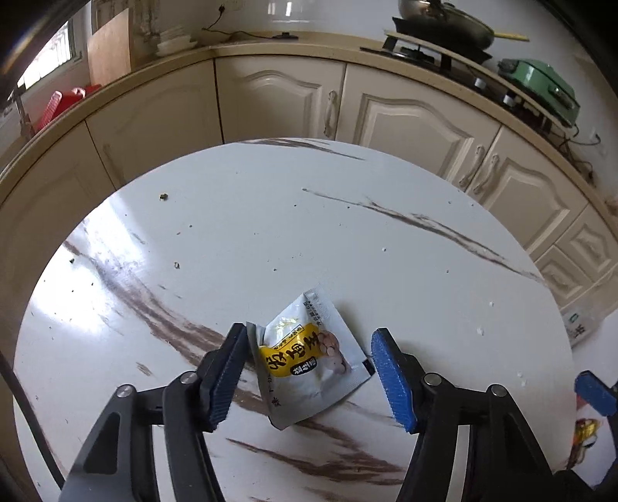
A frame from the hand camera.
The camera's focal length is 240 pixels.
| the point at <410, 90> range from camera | 49cm |
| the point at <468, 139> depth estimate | 52cm |
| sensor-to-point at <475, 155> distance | 55cm |
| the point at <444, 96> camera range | 46cm |
